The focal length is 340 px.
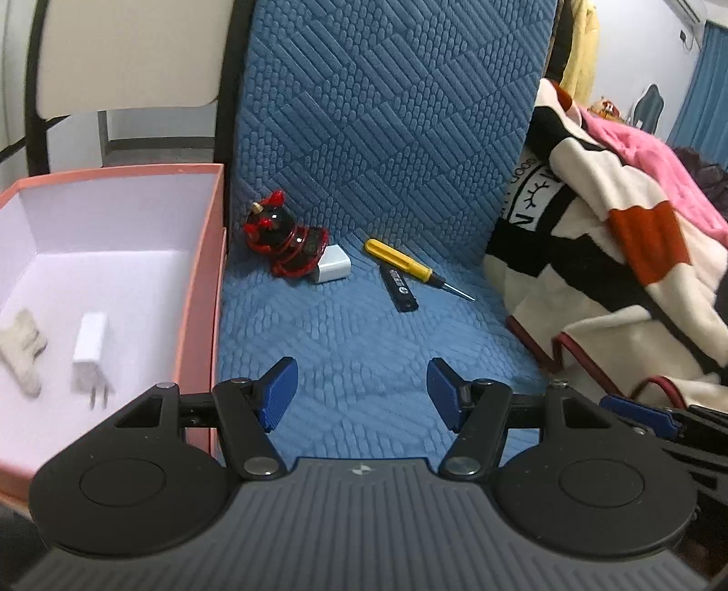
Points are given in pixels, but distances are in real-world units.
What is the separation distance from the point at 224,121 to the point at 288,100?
0.078 m

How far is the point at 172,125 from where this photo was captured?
1.392m

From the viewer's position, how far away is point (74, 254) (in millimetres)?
346

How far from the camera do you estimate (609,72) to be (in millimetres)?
1686

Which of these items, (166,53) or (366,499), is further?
(166,53)

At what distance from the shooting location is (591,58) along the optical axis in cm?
122.9

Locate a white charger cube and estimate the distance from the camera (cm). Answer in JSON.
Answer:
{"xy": [334, 263], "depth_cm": 40.9}

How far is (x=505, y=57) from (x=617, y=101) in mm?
2651

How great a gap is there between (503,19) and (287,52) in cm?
26.6

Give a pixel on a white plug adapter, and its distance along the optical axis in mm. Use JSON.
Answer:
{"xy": [91, 354], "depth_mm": 205}

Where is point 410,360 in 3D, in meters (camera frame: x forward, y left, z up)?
(0.352, -0.048, -0.076)

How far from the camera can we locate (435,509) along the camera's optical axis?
4.8 cm

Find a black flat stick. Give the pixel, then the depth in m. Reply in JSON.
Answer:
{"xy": [398, 286], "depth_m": 0.431}

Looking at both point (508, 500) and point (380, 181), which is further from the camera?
point (380, 181)

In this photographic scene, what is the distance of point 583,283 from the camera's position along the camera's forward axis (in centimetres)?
33.2

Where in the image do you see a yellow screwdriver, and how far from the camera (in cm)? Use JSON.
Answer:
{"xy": [405, 261], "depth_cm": 45.5}

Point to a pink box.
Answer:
[200,291]

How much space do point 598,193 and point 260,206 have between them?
390mm

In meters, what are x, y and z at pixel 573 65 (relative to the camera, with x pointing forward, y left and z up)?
(1.179, -1.020, 1.089)

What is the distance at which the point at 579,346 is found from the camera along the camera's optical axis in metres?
0.303

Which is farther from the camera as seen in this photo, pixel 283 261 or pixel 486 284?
pixel 486 284

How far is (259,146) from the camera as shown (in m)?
0.349

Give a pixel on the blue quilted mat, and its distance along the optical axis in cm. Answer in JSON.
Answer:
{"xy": [364, 327], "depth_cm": 37.4}
